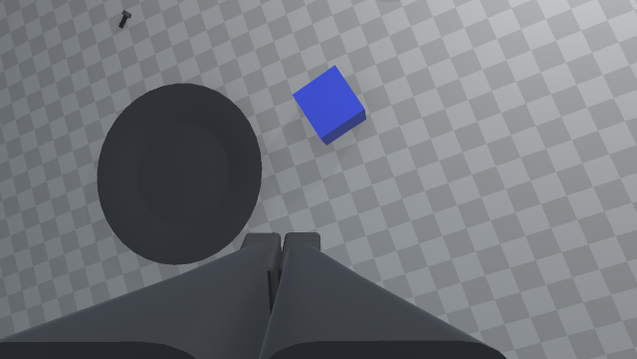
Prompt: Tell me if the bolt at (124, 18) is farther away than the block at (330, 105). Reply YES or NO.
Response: YES

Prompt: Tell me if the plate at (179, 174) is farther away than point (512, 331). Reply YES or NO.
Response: YES

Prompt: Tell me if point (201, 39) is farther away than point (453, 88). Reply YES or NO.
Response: YES

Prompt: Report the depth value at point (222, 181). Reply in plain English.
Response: The photo places point (222, 181) at a depth of 0.405 m.

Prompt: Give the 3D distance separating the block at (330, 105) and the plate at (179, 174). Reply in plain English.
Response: The actual distance between the block at (330, 105) and the plate at (179, 174) is close to 0.213 m.

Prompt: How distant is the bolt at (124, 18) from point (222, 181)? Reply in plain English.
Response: Between point (222, 181) and the bolt at (124, 18), the distance is 0.264 m.

